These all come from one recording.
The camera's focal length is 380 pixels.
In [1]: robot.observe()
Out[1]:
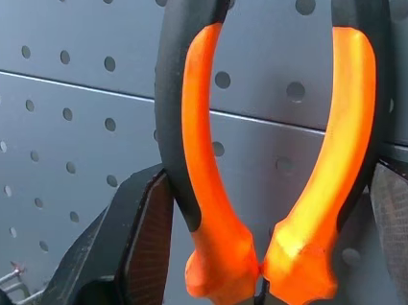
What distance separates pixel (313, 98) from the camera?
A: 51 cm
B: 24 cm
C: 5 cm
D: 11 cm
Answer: D
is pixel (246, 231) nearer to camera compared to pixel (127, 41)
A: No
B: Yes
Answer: B
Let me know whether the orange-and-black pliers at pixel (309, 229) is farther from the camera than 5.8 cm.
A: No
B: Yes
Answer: B
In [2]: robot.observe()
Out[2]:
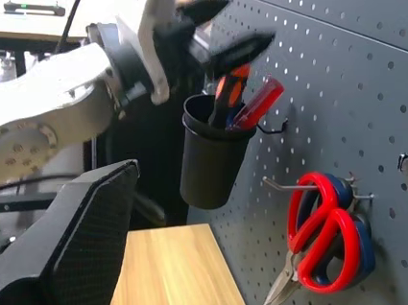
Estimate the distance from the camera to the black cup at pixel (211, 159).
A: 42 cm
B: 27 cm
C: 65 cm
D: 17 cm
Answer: A
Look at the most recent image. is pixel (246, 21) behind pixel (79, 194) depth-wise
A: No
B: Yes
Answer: B
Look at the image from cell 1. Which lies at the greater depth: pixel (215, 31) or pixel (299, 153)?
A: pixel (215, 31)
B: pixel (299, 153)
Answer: B
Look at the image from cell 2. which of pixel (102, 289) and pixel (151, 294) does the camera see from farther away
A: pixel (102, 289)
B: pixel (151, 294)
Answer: B
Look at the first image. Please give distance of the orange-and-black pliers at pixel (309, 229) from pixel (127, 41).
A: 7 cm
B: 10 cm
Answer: B
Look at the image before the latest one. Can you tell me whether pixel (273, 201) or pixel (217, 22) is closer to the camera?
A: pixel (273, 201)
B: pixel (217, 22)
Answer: B
